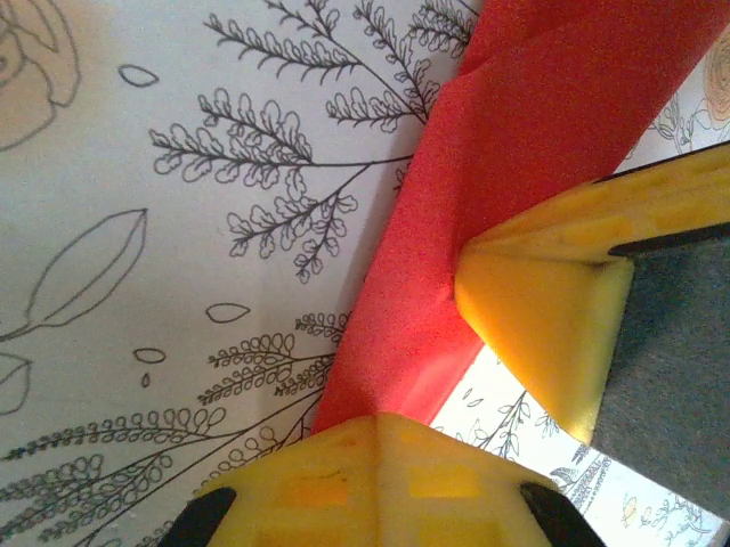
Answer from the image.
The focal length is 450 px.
Along the viewing direction, how far away is point (236,27)? In m, please. Tell me briefly.
Answer: About 0.067 m.
What's the depth of point (151,431) in this frame? In m, please. Tell me briefly.
Answer: 0.070 m from the camera.
Give the 3D distance separating point (470,384) and point (633,54). In m, please. Tell me briefly.
Answer: Straight line: 0.098 m.
Taking 0.074 m as the threshold, is point (470,384) beyond it from the camera? Reply YES or NO.
Answer: YES
What's the depth to point (142,350)? In m, please. Tell me briefly.
Answer: Somewhere near 0.067 m.
what is distance of point (143,132) to the camera
In m, please. Tell me briefly.
Answer: Approximately 0.062 m.
Let me know the depth of point (272,270). In m, please. Tell me briefly.
Answer: Estimated at 0.077 m.
is point (633,54) further away than 0.05 m from cam
Reply YES or NO.
Answer: YES
